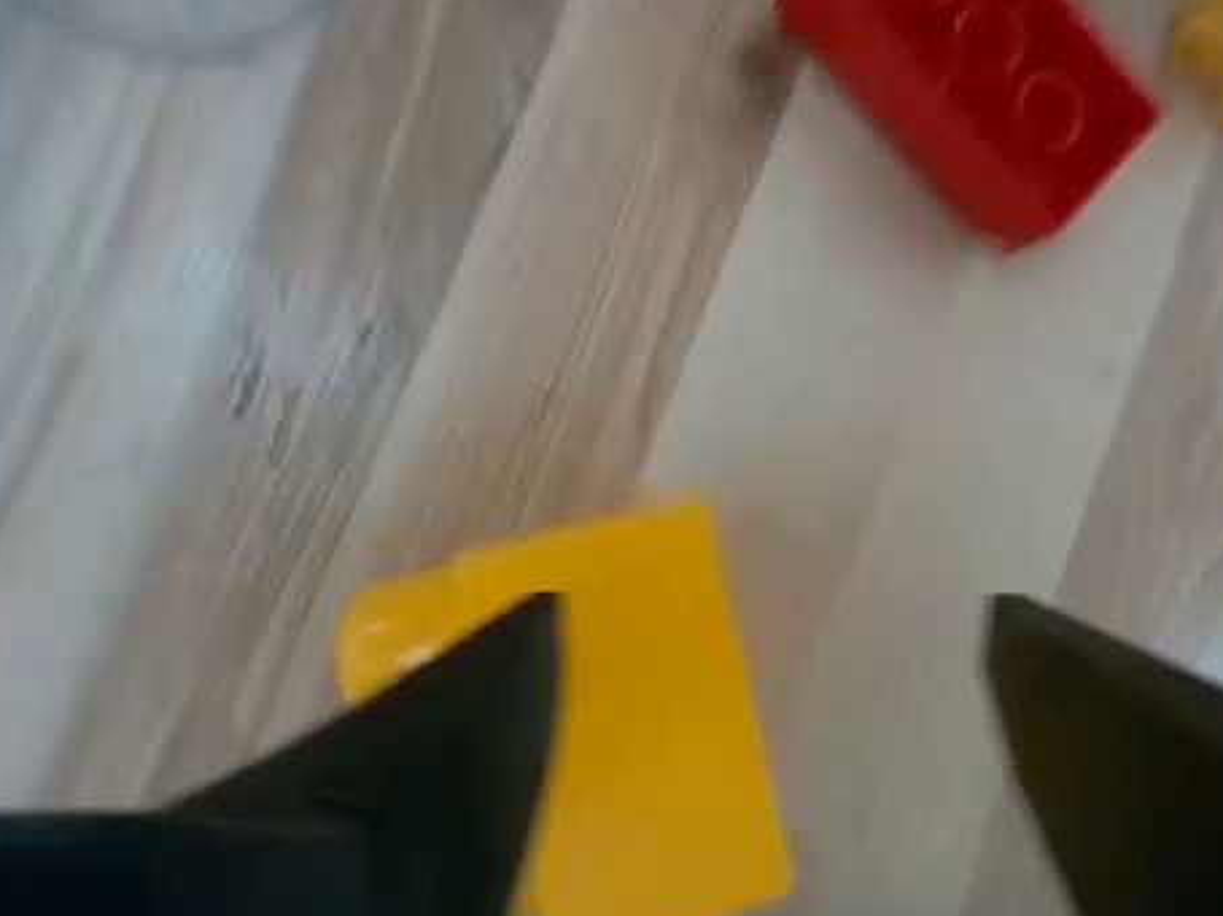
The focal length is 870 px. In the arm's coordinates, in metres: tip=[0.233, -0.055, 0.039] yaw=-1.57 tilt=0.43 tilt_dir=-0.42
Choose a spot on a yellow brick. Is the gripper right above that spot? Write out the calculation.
Yellow brick: pixel (620, 717)
Where the gripper would land: (749, 616)
Gap right in the image ~ -0.019 m
Gap up in the image ~ -0.015 m
Image right, in the arm's axes = (cos(yaw), sin(yaw)) = (cos(-1.57), sin(-1.57)) = (0.001, -1.000)
Image up, in the arm's axes = (-sin(yaw), cos(yaw)) = (1.000, 0.001)
Move = gap right * image right + gap up * image up = -0.019 * (0.001, -1.000) + (-0.015) * (1.000, 0.001) = (-0.015, 0.019) m
Target = tip + move = (0.233, -0.055) + (-0.015, 0.019) = (0.218, -0.036) m
Length of the move = sqrt((-0.015)**2 + 0.019**2) = 0.024 m
Lined up (within 0.02 m)? 0.024 >= 0.02, so no
